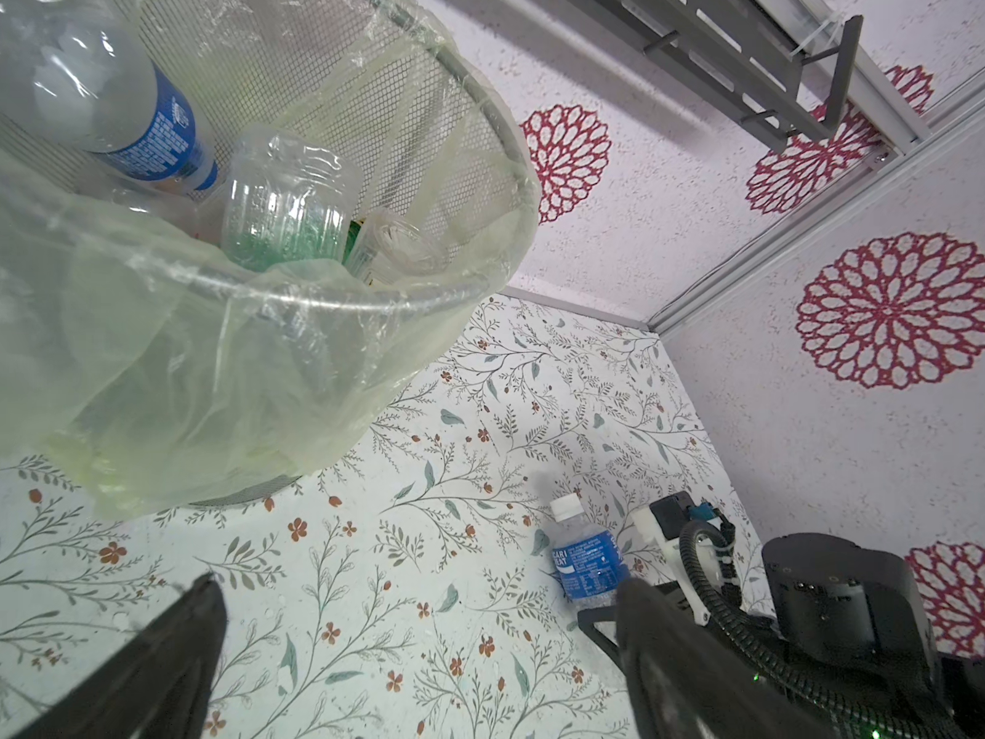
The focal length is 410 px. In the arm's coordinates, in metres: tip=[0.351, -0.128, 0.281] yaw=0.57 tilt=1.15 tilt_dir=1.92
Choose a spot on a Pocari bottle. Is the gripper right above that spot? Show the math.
Pocari bottle: pixel (585, 555)
Spot straight below the gripper: (264, 659)
Error right in the picture ~ 0.270 m
Error up in the picture ~ 0.081 m
Picture right, in the arm's axes = (cos(yaw), sin(yaw)) = (cos(0.57), sin(0.57)) = (0.842, 0.540)
Picture up, in the arm's axes = (-sin(yaw), cos(yaw)) = (-0.540, 0.842)
Move = error right * picture right + error up * picture up = 0.270 * (0.842, 0.540) + 0.081 * (-0.540, 0.842) = (0.184, 0.214) m
Goal = tip + move = (0.351, -0.128) + (0.184, 0.214) = (0.535, 0.086) m
Length of the move = sqrt(0.184**2 + 0.214**2) = 0.282 m
Lined up (within 0.02 m)? 0.282 >= 0.02, so no
